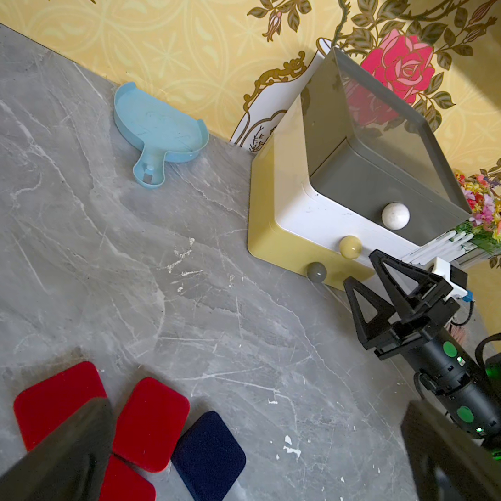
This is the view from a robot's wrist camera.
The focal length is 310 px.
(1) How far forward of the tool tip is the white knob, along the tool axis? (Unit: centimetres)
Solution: about 26.1 centimeters
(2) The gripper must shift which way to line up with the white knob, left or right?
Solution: right
